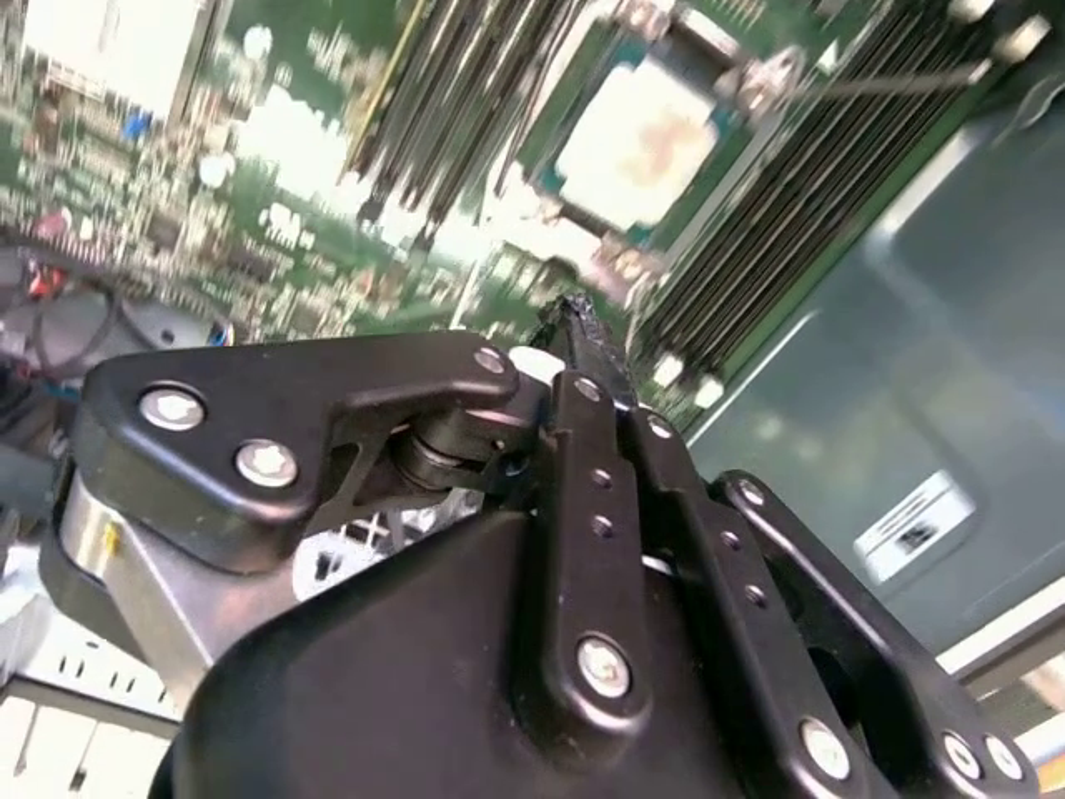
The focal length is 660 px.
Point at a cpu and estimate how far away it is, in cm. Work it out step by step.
Pixel: (643, 142)
Opposite edges: (592, 212), (681, 81)
Span in the image = sqrt((681 - 592)**2 + (212 - 81)**2) = 158 px
Actual span ~ 5.0 cm
Depth = focal length * actual span / span in the image = 660 * 5.0 / 158 = 20.9 cm
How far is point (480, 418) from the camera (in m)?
0.114
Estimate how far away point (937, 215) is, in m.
0.220
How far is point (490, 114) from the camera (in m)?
0.219
